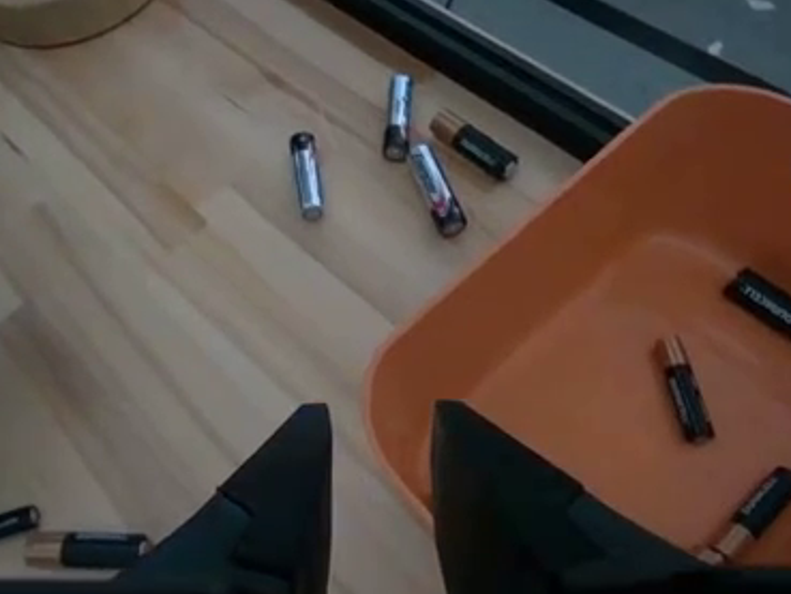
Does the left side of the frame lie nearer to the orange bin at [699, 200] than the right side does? no
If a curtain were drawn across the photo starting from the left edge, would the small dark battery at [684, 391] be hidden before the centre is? no
